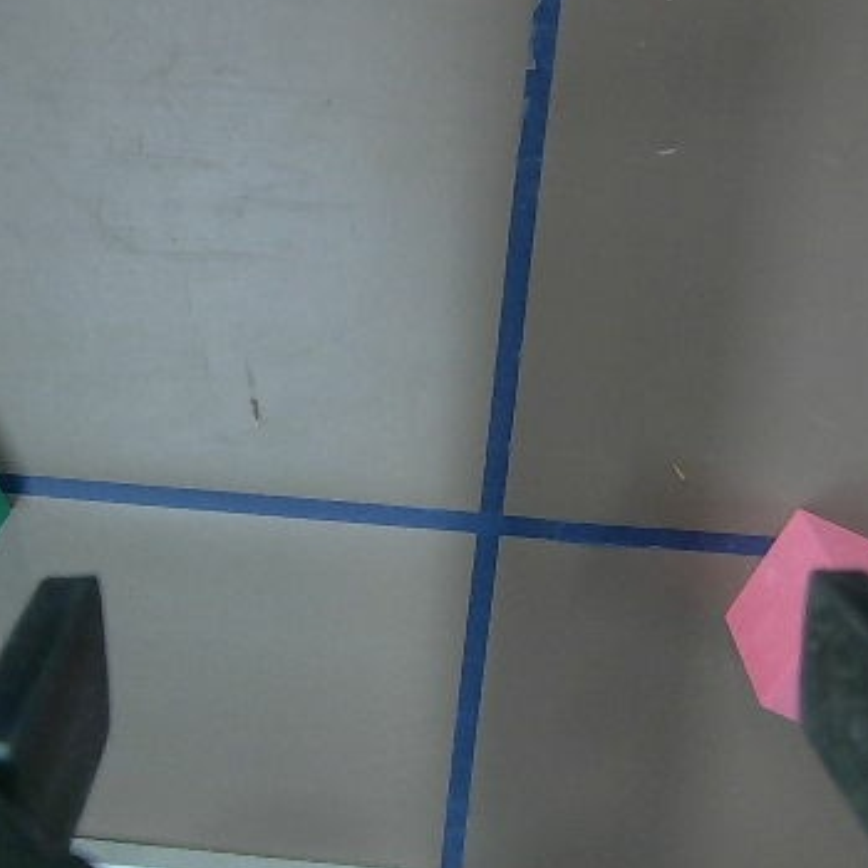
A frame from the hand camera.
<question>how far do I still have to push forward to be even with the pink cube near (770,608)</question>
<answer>0.289 metres</answer>
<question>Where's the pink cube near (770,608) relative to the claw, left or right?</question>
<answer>Right</answer>
